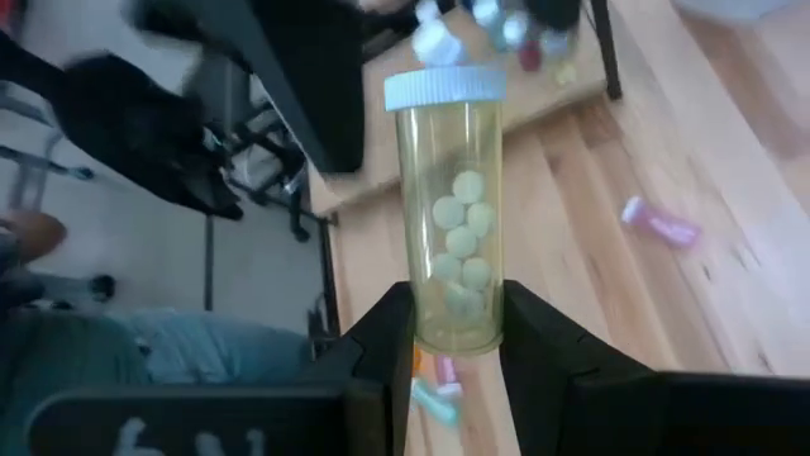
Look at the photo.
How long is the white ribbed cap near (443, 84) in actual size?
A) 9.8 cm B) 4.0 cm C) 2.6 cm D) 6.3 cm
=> C
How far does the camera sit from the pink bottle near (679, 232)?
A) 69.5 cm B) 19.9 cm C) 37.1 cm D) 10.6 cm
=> C
